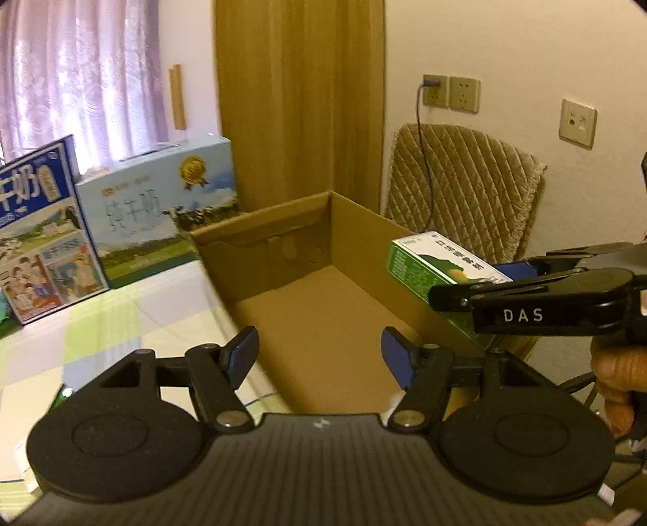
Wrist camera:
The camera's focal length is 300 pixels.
Of the spot at <344, 135> and the spot at <114, 327>, which has the smaller depth?
the spot at <114, 327>
Of the spot at <263, 282> and the spot at <334, 8>, which has the smaller depth?
the spot at <263, 282>
Of the spot at <575, 232> and the spot at <398, 283>, which has the smaller depth?
the spot at <398, 283>
The spot at <114, 327> and the spot at <539, 356>: distance?
about 96.7 centimetres
What is the direct line distance between the spot at <263, 282> and the spot at <344, 135>?
about 51.7 centimetres
How far would I have to move to get from the spot at <334, 8> to the spot at <575, 232> in a straight line?
about 77.5 centimetres
Estimate the distance from the camera to the spot at <539, 356>.
about 65.8 centimetres
